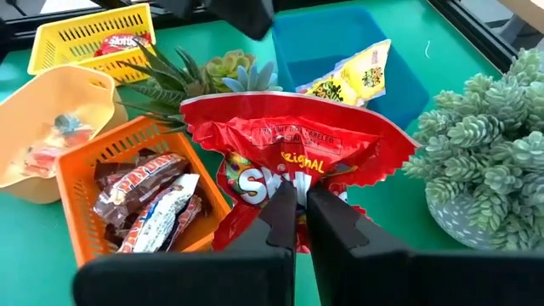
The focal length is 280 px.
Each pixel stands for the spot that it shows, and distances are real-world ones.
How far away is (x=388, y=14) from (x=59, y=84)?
50.4 centimetres

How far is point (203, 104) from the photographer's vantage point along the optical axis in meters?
0.107

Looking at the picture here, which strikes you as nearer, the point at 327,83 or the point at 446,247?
the point at 446,247

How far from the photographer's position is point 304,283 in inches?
9.35

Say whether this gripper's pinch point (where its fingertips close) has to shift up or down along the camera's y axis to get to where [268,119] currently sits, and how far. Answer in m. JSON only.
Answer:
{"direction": "up", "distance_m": 0.031}

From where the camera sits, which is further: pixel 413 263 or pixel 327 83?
pixel 327 83

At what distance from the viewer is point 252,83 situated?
0.248 metres

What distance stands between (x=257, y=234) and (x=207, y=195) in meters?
0.203

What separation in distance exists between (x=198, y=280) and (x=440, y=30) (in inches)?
21.14

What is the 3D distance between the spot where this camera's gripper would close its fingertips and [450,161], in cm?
14.2

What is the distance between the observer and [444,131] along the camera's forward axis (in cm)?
21.1

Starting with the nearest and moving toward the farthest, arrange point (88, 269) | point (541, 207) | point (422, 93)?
point (88, 269), point (541, 207), point (422, 93)

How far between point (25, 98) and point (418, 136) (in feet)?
1.346

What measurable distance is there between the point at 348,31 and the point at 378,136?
1.089 ft

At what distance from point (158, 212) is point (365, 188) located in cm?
20.1

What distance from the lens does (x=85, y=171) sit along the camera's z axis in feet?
0.890

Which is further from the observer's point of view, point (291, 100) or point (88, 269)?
point (291, 100)

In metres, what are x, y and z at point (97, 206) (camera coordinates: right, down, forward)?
(-0.146, 0.047, 0.230)

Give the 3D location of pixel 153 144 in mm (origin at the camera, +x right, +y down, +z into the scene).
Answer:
(-127, -8, 297)

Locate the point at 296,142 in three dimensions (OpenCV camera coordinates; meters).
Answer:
(0.009, -0.003, 0.101)

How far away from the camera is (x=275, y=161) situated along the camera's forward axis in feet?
0.338

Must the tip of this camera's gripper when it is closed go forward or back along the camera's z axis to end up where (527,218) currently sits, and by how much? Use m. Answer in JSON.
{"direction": "forward", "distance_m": 0.056}

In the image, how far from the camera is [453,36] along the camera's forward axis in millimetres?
429

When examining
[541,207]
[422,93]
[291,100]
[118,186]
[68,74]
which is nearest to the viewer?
[291,100]

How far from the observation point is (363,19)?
362 mm

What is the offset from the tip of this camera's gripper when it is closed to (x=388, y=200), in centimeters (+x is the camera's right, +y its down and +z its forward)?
(10.9, 3.1, 16.9)

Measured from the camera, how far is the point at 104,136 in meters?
0.266
